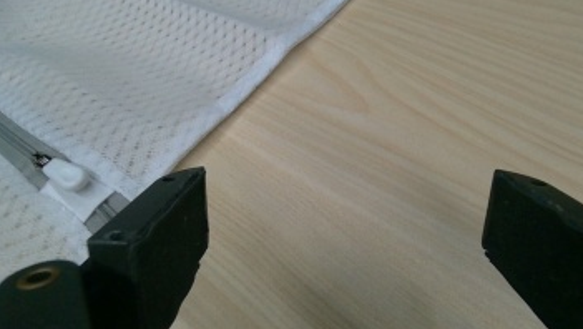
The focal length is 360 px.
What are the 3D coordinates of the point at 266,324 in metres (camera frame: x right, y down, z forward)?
(-0.009, 0.058, 0.132)

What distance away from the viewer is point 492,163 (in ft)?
0.510

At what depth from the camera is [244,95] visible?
0.183m

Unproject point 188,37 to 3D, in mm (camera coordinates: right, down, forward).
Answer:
(-58, -72, 205)

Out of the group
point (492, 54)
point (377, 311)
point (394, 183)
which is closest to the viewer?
point (377, 311)

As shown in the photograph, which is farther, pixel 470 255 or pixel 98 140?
pixel 98 140

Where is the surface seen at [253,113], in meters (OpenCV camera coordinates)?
(-0.019, -0.025, 0.180)

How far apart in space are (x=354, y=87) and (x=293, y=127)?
1.56 inches

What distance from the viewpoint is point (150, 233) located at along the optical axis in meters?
0.067

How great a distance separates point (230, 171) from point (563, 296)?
0.129m

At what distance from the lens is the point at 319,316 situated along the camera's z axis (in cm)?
13.1

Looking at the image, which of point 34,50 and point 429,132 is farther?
point 34,50

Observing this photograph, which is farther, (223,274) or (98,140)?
(98,140)

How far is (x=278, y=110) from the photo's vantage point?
0.592 ft

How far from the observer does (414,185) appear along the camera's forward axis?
154 mm

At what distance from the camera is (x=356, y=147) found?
6.55 inches

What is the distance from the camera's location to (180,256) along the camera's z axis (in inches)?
3.14

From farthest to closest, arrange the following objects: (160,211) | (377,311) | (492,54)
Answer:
(492,54)
(377,311)
(160,211)

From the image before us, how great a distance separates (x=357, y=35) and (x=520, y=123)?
0.319 ft

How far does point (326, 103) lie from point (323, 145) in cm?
2.5

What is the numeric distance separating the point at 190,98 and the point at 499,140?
5.87 inches

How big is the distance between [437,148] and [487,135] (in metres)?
0.025

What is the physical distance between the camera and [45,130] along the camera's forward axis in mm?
173
